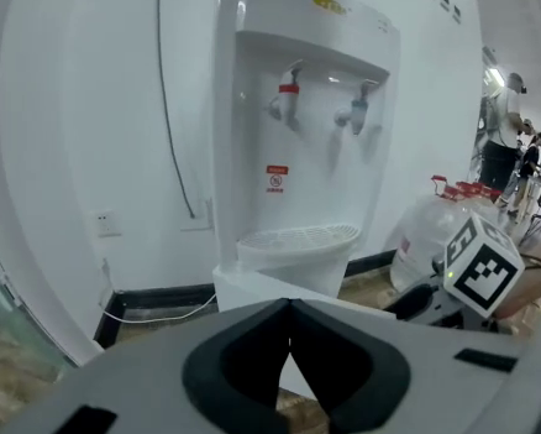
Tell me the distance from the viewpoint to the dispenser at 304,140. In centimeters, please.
27.3
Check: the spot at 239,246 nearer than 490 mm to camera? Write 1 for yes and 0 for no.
1
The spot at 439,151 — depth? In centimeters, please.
69.1
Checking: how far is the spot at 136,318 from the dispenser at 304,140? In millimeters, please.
819
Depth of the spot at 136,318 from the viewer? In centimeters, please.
58.3
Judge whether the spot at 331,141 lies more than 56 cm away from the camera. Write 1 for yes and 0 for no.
0
